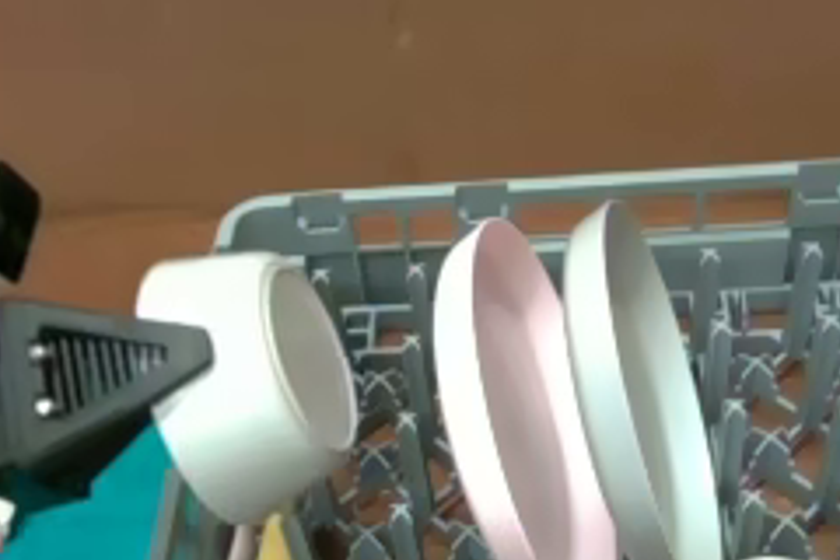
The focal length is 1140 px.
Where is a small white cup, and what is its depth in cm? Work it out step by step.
Pixel: (257, 425)
Edge pixels: (231, 258), (271, 510)
Size in pixels = sqrt((271 - 231)^2 + (510 - 258)^2) = 255 px
Physical size ≈ 10.1 cm
Distance from the camera = focal length * physical size / size in pixels = 1140 * 10.1 / 255 = 45.2 cm
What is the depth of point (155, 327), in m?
0.430
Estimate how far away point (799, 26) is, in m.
0.664
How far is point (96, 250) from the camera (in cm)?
81.8
